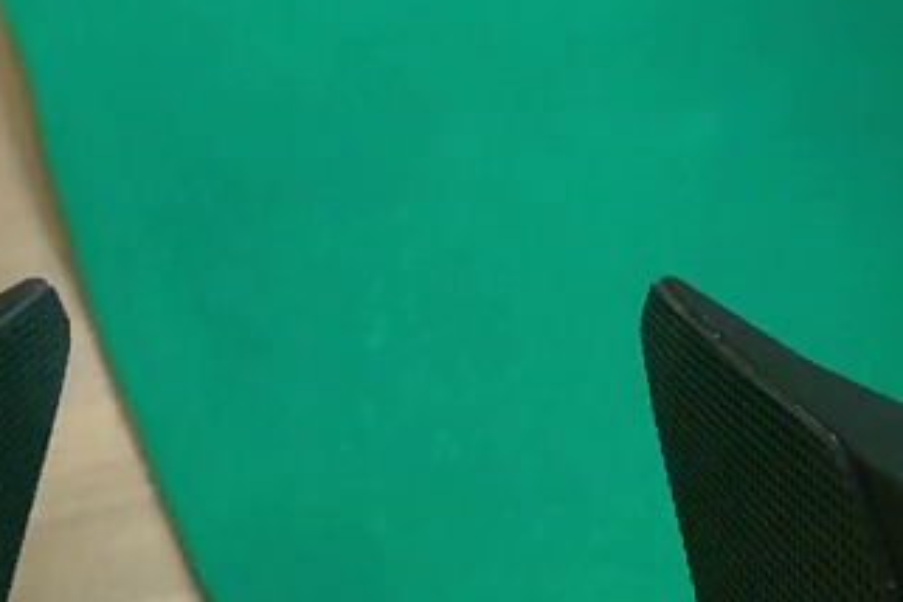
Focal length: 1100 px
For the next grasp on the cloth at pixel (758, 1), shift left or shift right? Right.
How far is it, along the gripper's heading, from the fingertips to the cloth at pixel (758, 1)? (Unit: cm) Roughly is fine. Around 23 cm.
